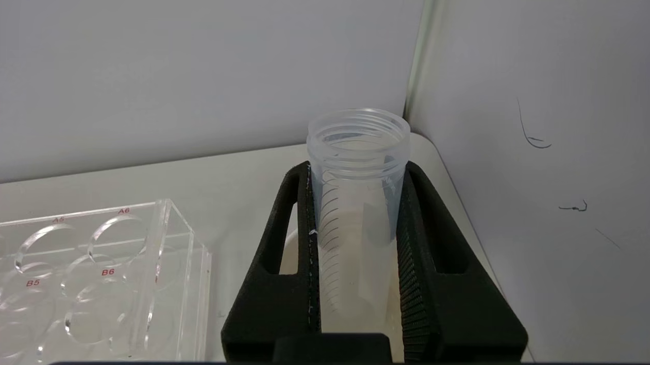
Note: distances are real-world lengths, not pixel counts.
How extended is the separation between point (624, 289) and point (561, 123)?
0.073m

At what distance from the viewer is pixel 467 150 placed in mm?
242

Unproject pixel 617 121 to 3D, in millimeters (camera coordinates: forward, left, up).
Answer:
(125, -110, 23)

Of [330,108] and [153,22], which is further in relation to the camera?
[330,108]

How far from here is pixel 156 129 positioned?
29.4cm

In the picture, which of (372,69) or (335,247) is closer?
(335,247)

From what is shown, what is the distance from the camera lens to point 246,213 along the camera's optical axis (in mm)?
270

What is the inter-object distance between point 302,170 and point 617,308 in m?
0.142

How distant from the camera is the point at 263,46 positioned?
0.819 feet

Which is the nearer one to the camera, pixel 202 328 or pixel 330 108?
pixel 202 328

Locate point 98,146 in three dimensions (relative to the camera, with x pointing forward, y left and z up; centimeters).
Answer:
(29.7, 20.2, 3.2)

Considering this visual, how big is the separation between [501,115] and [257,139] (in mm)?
211

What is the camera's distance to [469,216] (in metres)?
0.254

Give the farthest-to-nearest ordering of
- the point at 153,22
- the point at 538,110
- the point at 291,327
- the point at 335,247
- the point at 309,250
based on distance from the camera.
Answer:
the point at 153,22 → the point at 538,110 → the point at 335,247 → the point at 309,250 → the point at 291,327

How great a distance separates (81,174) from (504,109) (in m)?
0.344

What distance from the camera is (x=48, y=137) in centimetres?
28.1

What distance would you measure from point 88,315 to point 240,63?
19.1 centimetres

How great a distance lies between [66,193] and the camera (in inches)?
11.26

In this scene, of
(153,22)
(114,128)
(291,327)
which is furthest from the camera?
(114,128)

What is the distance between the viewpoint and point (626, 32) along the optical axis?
11.8cm

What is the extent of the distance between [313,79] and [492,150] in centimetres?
15.0

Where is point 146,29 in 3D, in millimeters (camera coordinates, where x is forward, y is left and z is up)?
(226, 120, 103)

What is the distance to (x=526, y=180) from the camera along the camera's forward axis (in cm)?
18.2
